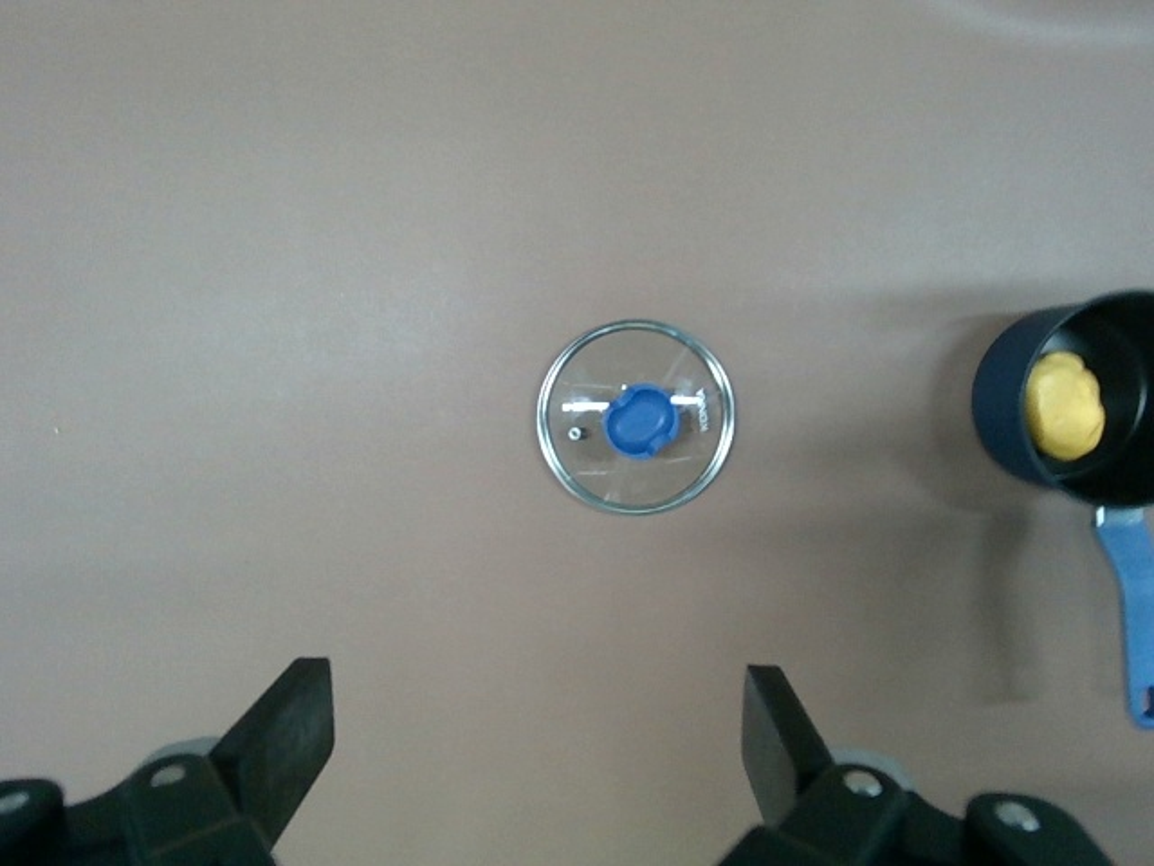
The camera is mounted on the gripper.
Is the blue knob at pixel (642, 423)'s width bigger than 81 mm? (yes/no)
no
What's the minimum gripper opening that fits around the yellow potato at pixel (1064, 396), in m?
It's about 0.060 m across.
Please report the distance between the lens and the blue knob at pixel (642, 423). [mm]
Approximately 559 mm.
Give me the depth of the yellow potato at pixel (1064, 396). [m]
I'd say 0.559 m.
